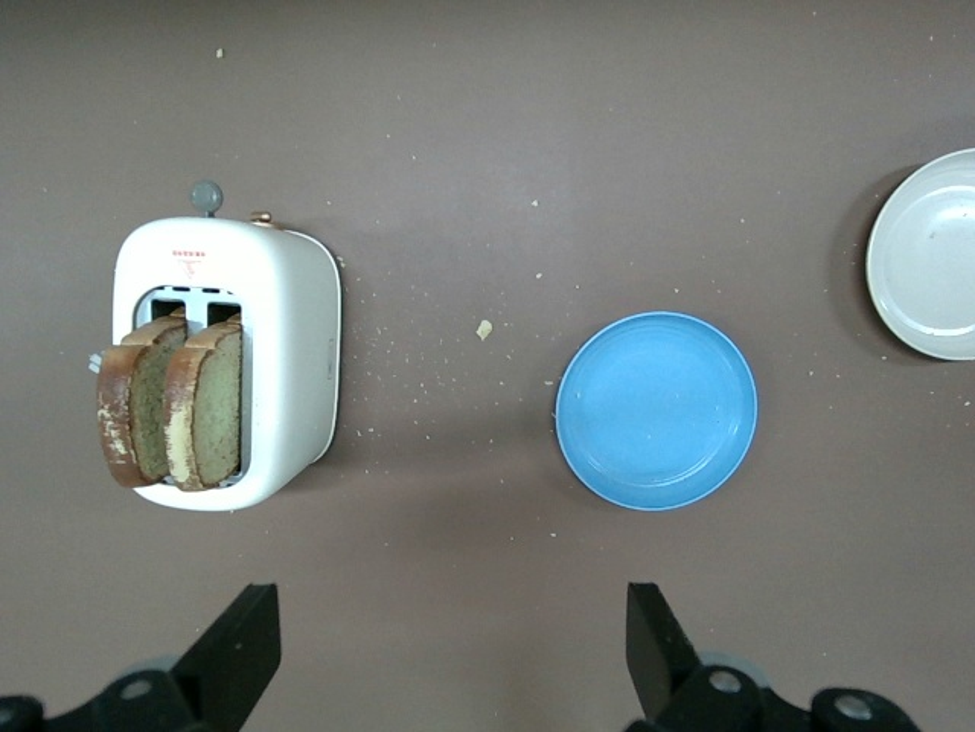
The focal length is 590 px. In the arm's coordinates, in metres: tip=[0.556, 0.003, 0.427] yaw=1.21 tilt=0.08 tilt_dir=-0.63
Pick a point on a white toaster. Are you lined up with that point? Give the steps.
White toaster: pixel (291, 353)
Going straight down, the gripper lands at: (491, 364)
Gap right in the picture: about -0.148 m
Gap up in the picture: about 0.034 m
Picture right, in the arm's axes = (cos(yaw), sin(yaw)) = (cos(1.21), sin(1.21)) = (0.353, 0.936)
Picture up, in the arm's axes = (-sin(yaw), cos(yaw)) = (-0.936, 0.353)
Move = gap right * picture right + gap up * picture up = -0.148 * (0.353, 0.936) + 0.034 * (-0.936, 0.353) = (-0.084, -0.127) m
New position = tip + move = (0.556, 0.003) + (-0.084, -0.127) = (0.472, -0.124) m
Distance to move = sqrt((-0.084)^2 + (-0.127)^2) = 0.152 m
Lined up (within 0.02 m)? 0.152 >= 0.02, so no
